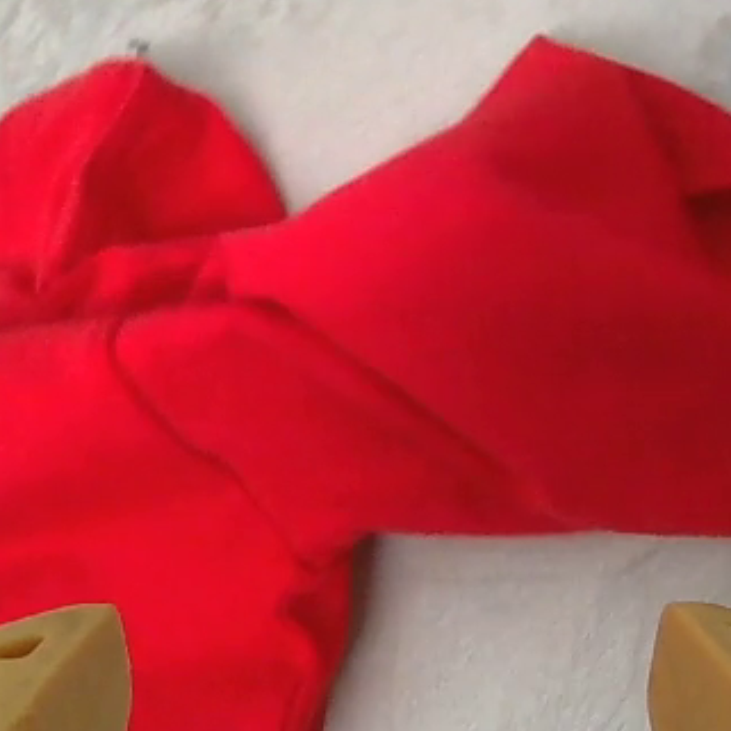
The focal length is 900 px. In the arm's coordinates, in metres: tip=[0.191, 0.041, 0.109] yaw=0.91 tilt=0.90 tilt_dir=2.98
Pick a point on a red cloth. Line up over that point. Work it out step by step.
Red cloth: at (144, 392)
Spot straight below the gripper: (662, 622)
Offset right in the picture ≈ -0.094 m
Offset up in the picture ≈ 0.047 m
Picture right, in the arm's axes = (cos(yaw), sin(yaw)) = (cos(0.91), sin(0.91)) = (0.614, 0.790)
Picture up, in the arm's axes = (-sin(yaw), cos(yaw)) = (-0.790, 0.614)
Move = offset right · picture right + offset up · picture up = -0.094 · (0.614, 0.790) + 0.047 · (-0.790, 0.614) = (-0.095, -0.045) m
New position = tip + move = (0.191, 0.041) + (-0.095, -0.045) = (0.096, -0.004) m
Distance to move = √((-0.095)² + (-0.045)²) = 0.105 m
Lined up before moving (within 0.02 m)? 0.105 ≥ 0.02, so no
